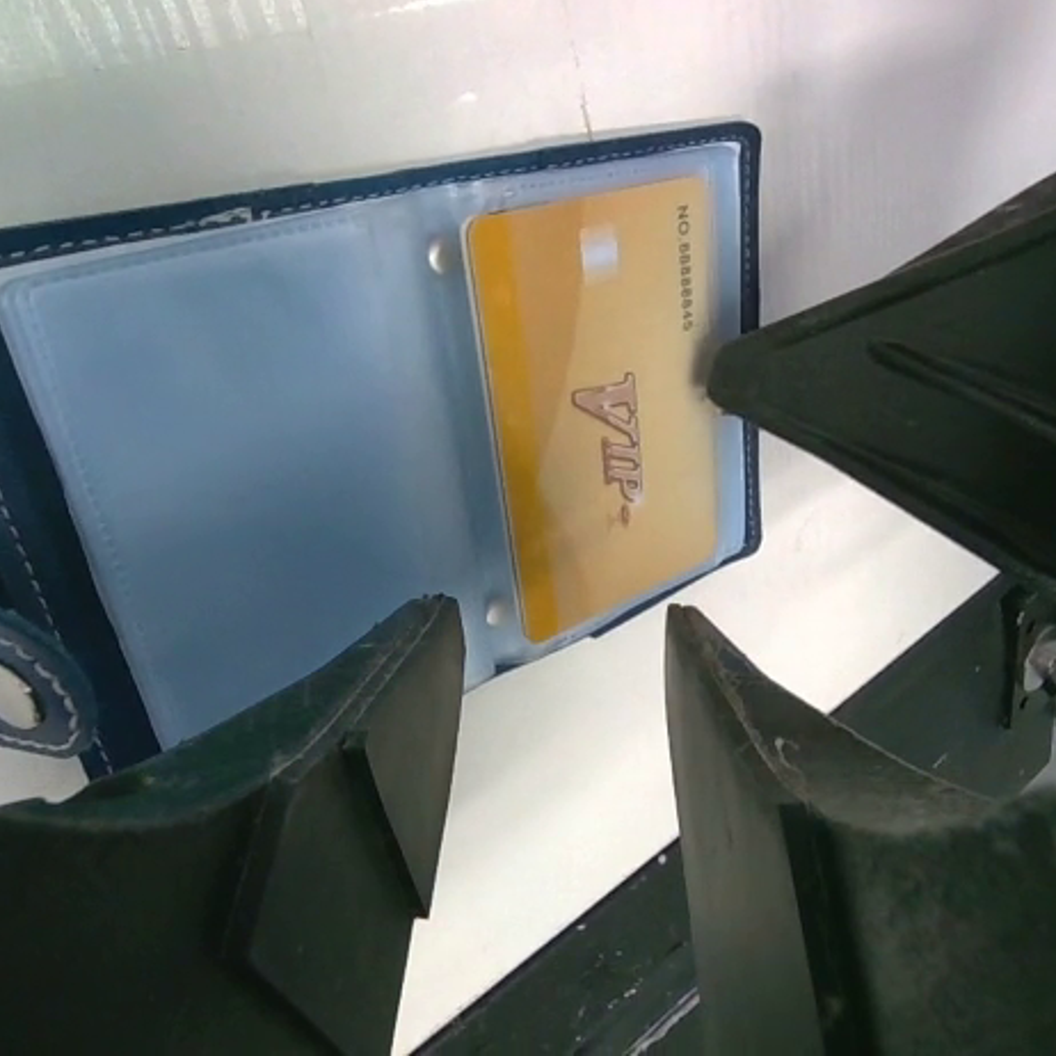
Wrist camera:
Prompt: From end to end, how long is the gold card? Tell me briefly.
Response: Roughly 8.5 cm at its longest.

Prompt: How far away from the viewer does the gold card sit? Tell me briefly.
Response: Close to 16.5 cm.

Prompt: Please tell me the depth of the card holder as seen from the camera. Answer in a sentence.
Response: I'd say 13.6 cm.

